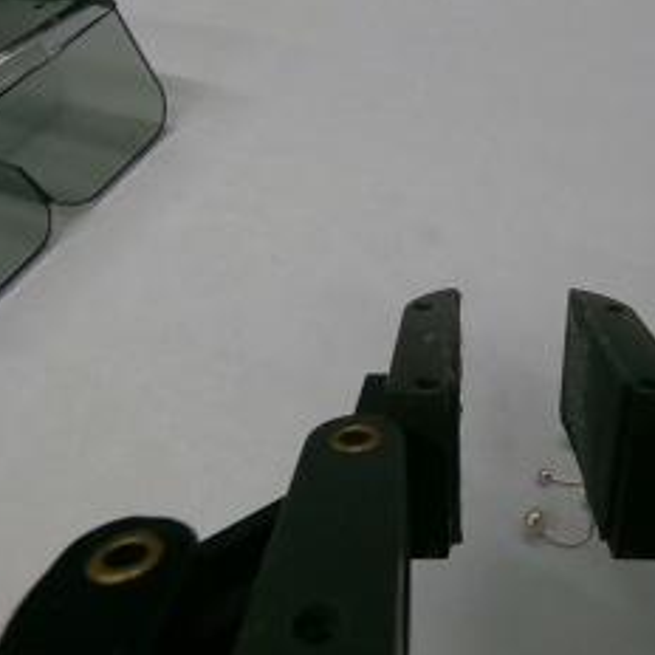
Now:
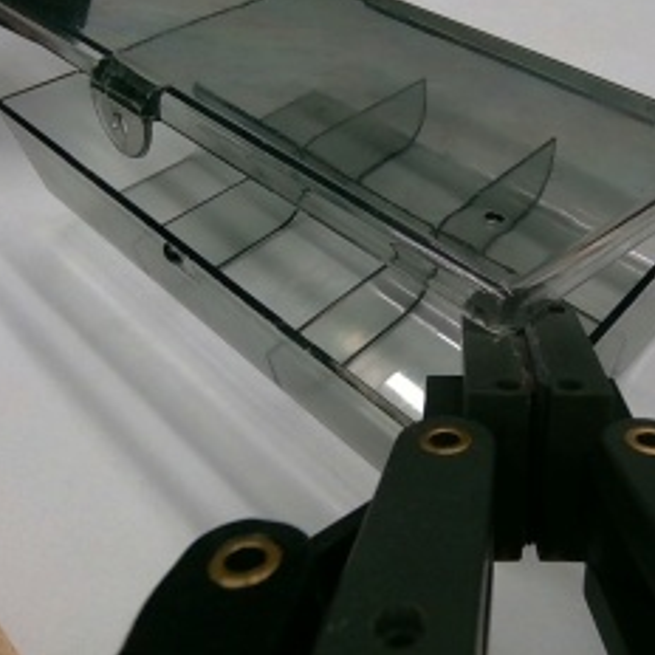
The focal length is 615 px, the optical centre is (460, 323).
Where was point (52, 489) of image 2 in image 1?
out of view
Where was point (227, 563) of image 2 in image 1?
on the gripper
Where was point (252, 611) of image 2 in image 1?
on the gripper
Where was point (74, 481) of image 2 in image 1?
out of view
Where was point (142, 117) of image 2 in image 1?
out of view
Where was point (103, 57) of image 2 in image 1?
out of view
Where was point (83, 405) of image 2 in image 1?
out of view
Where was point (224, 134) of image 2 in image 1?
out of view
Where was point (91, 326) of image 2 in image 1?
out of view
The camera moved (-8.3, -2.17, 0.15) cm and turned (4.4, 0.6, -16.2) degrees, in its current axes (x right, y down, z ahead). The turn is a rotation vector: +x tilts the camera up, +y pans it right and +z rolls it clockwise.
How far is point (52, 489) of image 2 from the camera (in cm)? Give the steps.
Match in image 1: out of view, so can't triangulate
Depth ≈ 14.9 cm
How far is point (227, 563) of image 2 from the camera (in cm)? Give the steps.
Match in image 1: it moves with the camera, so can't triangulate
Depth ≈ 5.9 cm
